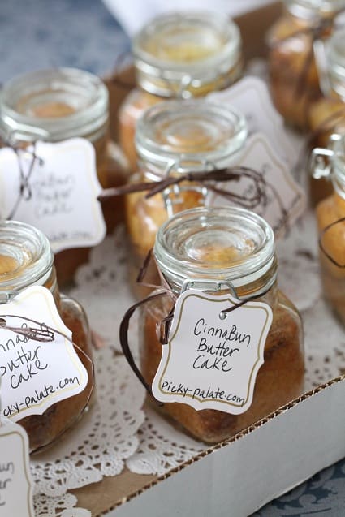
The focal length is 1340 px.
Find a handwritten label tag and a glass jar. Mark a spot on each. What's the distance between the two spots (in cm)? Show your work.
Handwritten label tag: pixel (212, 352), depth: about 60.6 cm
Glass jar: pixel (226, 272), depth: about 59.6 cm
Difference across the image: about 3.7 cm
Depth difference = 60.6 - 59.6 = 1.0 cm
Total distance = sqrt(difference across the image^2 + depth difference^2) = sqrt(3.7^2 + 1.0^2) = 3.8 cm
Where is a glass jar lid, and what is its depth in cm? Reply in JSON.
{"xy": [217, 247], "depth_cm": 62.0}
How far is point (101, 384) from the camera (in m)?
0.679
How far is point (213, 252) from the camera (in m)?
0.617
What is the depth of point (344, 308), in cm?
69.6
